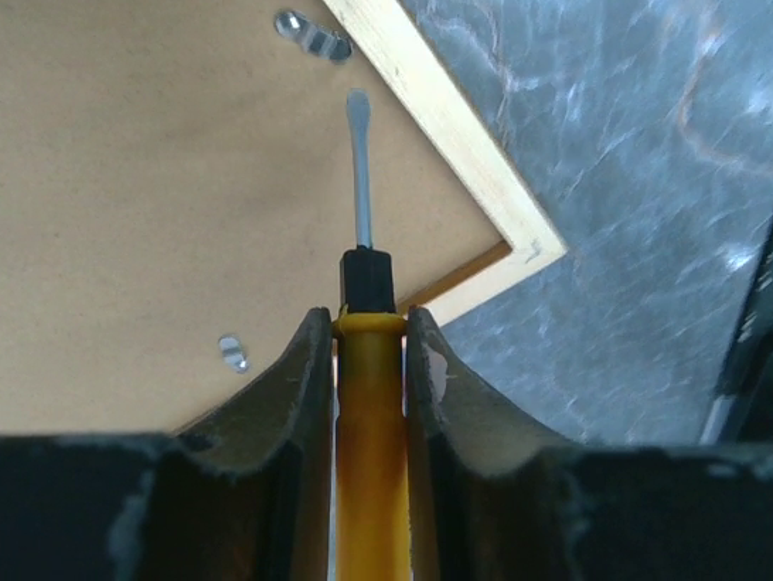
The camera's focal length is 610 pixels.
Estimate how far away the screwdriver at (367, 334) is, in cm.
12.9
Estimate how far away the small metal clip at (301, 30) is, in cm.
16.7
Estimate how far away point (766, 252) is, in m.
0.264
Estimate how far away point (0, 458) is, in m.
0.034
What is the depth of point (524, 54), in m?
0.191
